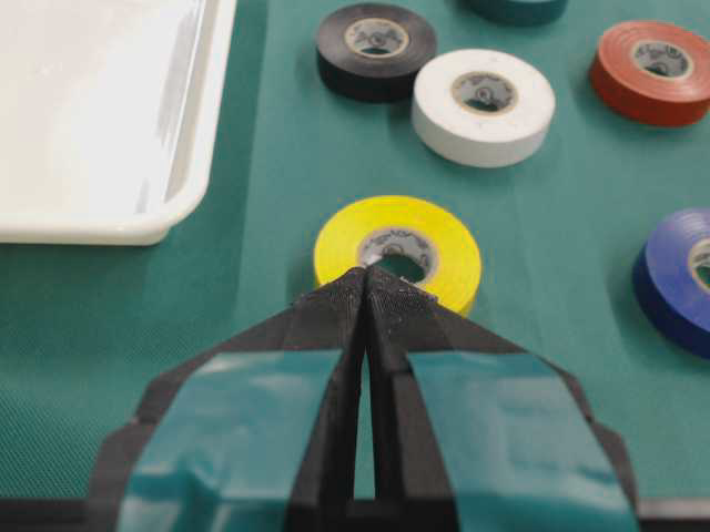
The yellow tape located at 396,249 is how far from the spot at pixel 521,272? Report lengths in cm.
6.1 centimetres

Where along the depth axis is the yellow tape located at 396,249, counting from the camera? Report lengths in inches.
13.3 inches

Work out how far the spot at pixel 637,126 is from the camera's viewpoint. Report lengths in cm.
40.9 centimetres

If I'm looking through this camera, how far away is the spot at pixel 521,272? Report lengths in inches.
13.3 inches

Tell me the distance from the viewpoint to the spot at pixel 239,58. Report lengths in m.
0.426 metres

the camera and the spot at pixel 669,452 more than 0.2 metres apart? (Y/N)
Y

